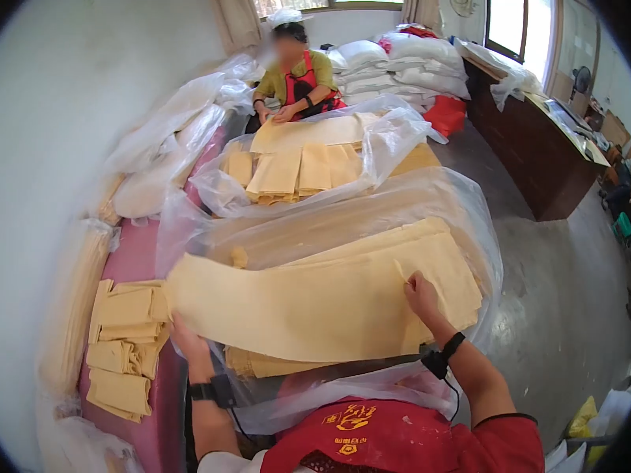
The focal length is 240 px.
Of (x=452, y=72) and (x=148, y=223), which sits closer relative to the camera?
(x=148, y=223)

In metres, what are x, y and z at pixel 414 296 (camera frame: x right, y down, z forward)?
(0.230, 0.138, 0.516)

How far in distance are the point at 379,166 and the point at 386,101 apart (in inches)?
22.65

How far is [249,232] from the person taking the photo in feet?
2.617

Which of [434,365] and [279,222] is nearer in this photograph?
[434,365]

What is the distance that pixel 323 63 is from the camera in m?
1.097

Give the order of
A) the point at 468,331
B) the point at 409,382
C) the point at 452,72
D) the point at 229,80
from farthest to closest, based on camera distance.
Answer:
the point at 452,72
the point at 229,80
the point at 468,331
the point at 409,382

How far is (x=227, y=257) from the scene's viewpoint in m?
0.779

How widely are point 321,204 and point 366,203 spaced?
0.157 meters

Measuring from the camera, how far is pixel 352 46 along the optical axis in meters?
1.600

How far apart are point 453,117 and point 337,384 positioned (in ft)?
7.359

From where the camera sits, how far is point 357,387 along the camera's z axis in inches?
17.71

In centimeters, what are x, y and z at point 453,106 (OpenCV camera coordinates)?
(133.7, -124.4, 179.1)

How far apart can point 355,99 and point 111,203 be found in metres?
1.959

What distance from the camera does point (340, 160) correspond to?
0.926m

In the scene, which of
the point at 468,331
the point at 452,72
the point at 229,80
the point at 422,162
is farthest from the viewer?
the point at 452,72

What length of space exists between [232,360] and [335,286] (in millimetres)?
351

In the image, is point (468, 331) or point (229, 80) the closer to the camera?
point (468, 331)

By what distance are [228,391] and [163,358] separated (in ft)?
0.961

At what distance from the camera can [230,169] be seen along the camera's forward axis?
1.002 m

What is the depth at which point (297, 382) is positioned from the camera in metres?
0.540

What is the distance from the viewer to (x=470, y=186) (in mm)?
817

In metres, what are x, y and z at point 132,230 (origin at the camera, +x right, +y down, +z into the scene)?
(-0.737, -0.026, 0.772)
